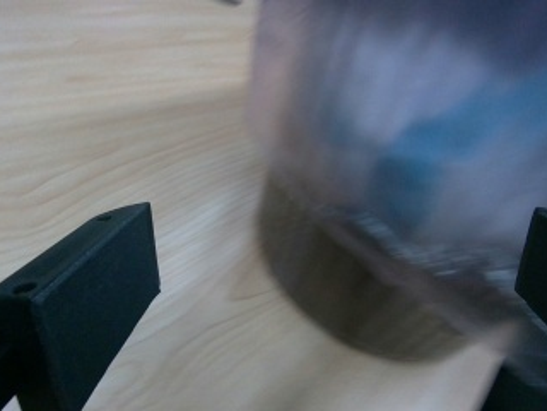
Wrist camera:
Q1. depth check: the spot at pixel x=258, y=351 beyond the spot at pixel x=195, y=81? Return a boolean.
A1. False

Q2. the spot at pixel x=299, y=274 vs the spot at pixel x=127, y=163, which is further away
A2. The spot at pixel x=127, y=163

Q3. Please tell me whether the spot at pixel x=229, y=360 or the spot at pixel x=315, y=285 is farther from the camera.
A3. The spot at pixel x=315, y=285

